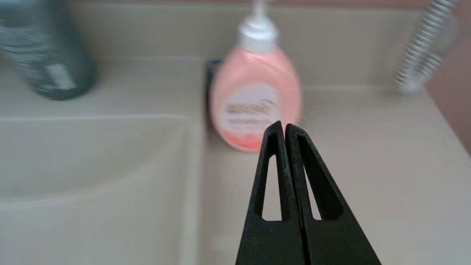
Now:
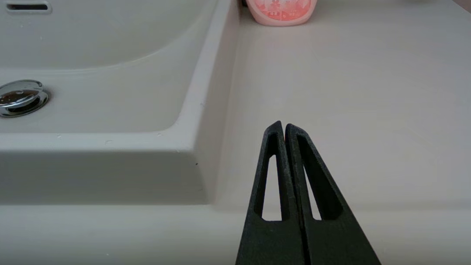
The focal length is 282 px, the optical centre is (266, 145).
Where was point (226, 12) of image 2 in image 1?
[197, 188]
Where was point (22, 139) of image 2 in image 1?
out of view
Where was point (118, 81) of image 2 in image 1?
[72, 225]
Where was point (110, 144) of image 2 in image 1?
out of view
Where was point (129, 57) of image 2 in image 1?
[83, 186]
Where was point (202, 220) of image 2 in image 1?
out of view
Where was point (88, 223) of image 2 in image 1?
out of view
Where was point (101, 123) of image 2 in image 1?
out of view
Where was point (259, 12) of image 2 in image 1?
[232, 142]
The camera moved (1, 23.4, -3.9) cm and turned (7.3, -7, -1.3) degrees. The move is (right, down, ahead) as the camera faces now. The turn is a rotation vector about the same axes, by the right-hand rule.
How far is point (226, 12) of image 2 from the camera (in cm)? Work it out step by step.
In image 1: (197, 188)
Lens distortion: small
Corrected for the turn = (197, 188) rotated by (-7.3, 7, 1.3) degrees = (230, 223)
Parallax in y = 223 - 12 = 211 px
Pixels from centre = 223 - 145 = 78 px
Depth = (focal length * move down - pixels from centre * move ahead) / parallax = (282 * 23.4 - 78 * (-3.9)) / 211 = (6598.8 - (-304.2)) / 211 = 6903 / 211 = 32.7 cm
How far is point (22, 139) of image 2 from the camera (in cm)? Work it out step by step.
In image 1: out of view, so can't triangulate
Estimated depth ≈ 17.4 cm
